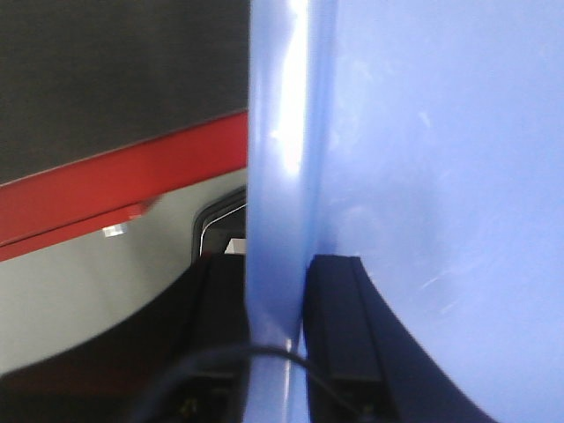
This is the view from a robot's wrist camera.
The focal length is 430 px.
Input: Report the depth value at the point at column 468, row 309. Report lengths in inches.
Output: 6
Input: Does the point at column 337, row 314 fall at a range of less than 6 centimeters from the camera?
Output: no
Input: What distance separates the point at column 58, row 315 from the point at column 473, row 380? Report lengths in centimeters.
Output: 115
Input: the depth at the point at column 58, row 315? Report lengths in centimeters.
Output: 111
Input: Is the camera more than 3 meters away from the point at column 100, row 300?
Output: no
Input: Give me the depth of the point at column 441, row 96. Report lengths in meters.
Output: 0.12
